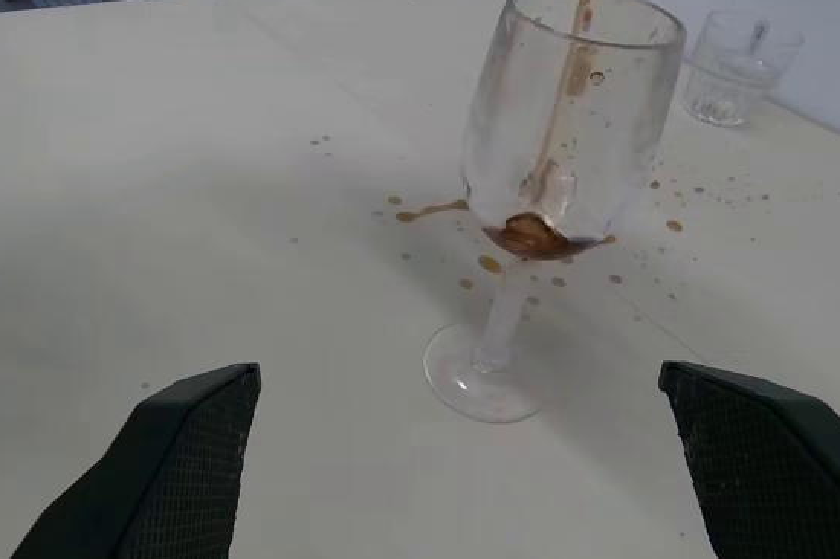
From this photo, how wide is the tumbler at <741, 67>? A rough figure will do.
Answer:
8 centimeters
